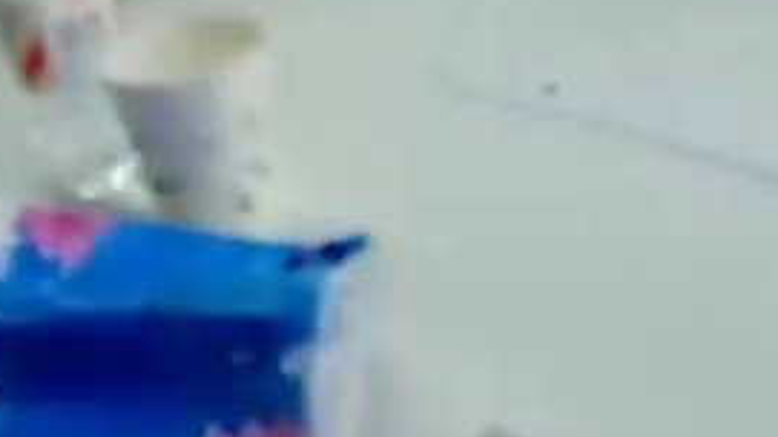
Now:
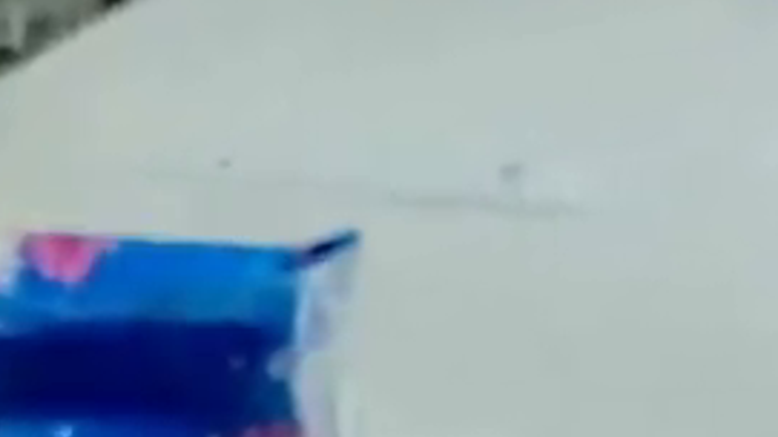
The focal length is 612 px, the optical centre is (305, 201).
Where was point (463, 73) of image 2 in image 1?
out of view
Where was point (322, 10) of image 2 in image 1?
out of view
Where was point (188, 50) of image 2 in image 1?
out of view
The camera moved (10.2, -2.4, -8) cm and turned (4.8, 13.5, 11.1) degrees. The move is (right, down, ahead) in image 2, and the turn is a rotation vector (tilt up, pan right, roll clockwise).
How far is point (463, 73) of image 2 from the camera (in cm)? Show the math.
In image 1: out of view, so can't triangulate
Depth ≈ 50.3 cm
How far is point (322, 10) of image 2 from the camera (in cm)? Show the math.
In image 1: out of view, so can't triangulate
Depth ≈ 74.8 cm
